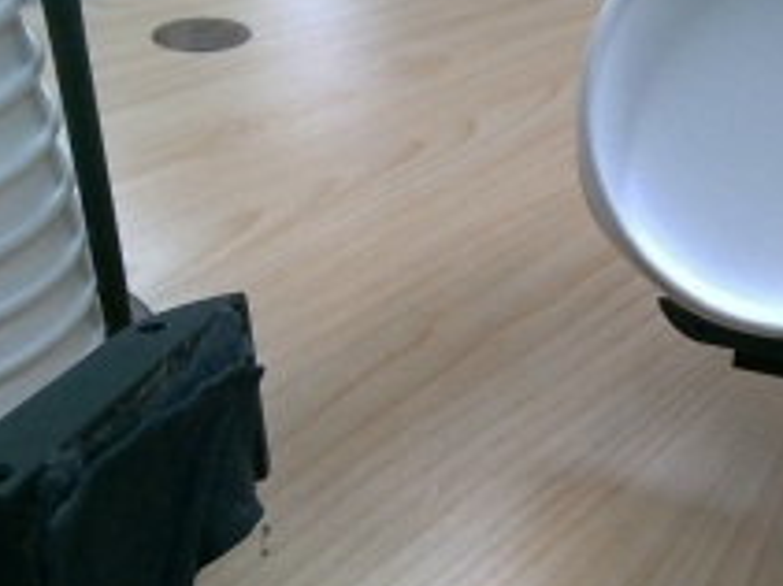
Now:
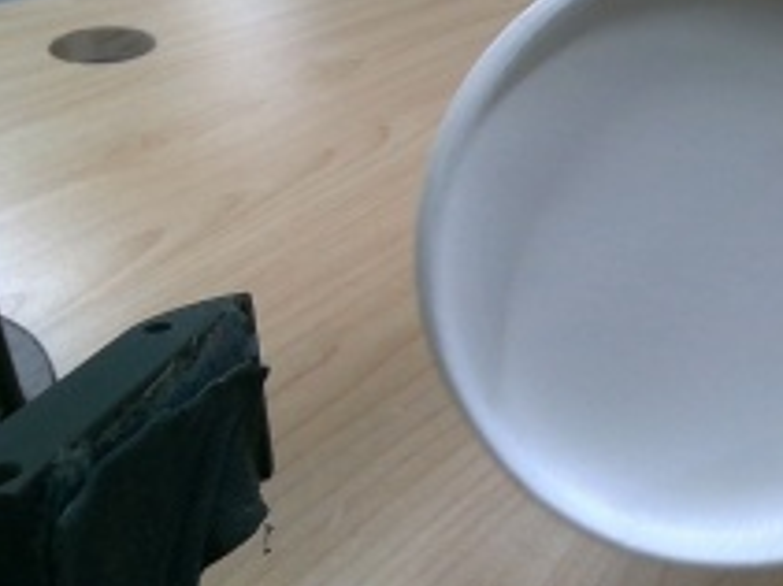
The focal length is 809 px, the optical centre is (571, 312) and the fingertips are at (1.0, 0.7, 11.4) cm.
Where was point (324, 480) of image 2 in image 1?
[418, 458]
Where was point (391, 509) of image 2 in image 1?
[485, 490]
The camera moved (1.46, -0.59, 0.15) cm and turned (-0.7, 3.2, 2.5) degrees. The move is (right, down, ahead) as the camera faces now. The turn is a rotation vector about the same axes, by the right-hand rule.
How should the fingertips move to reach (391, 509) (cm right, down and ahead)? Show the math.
Same point in image 1: (485, 490)
Lens distortion: small
Corrected for the turn = (485, 490) rotated by (0.7, -3.2, -2.5) degrees = (447, 486)
Parallax in x = 447 − 391 = 56 px
Pixels from centre = 447 − 571 = -124 px
Depth = (focal length × move right − pixels from centre × move ahead) ÷ parallax = (809 × 1.46 − (-124) × 0.15) ÷ 56 = (1181.14 − (-18.6)) ÷ 56 = 1199.74 ÷ 56 = 21.4 cm
Right of the camera = (x − centre x) × depth ÷ focal length = (391 − 571) × 21.4 ÷ 809 = -4.8 cm
Down from the camera = (y − centre y) × depth ÷ focal length = (509 − 312) × 21.4 ÷ 809 = 5.2 cm
From the fingertips = (right, down, depth) − fingertips = (-4.8, 5.2, 21.4) − (1.0, 0.7, 11.4) = (-5.8, 4.5, 10.0) cm
Between the fingers? no
